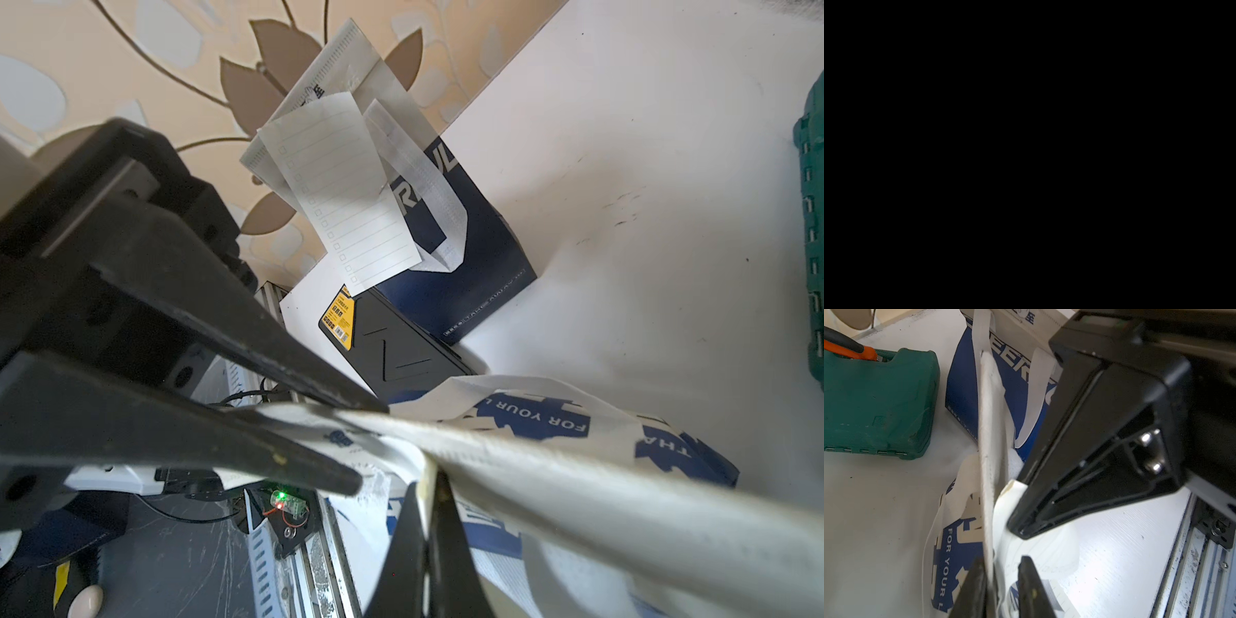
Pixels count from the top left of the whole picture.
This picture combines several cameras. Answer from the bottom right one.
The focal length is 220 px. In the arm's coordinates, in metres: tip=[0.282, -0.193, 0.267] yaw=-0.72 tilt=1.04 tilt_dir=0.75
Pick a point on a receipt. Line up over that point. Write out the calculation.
Receipt: at (1037, 550)
Going straight down, the gripper lands at: (1001, 569)
Offset right in the image: about 0.031 m
Offset up in the image: about 0.014 m
Image right, in the arm's axes = (cos(yaw), sin(yaw)) = (cos(-0.72), sin(-0.72)) = (0.752, -0.659)
Image up, in the arm's axes = (-sin(yaw), cos(yaw)) = (0.659, 0.752)
Move = offset right * image right + offset up * image up = 0.031 * (0.752, -0.659) + 0.014 * (0.659, 0.752) = (0.033, -0.010) m
New position = tip + move = (0.282, -0.193) + (0.033, -0.010) = (0.315, -0.203) m
Length of the move = sqrt(0.033^2 + (-0.010)^2) = 0.034 m
Lined up already (within 0.02 m)? 0.034 >= 0.02, so no
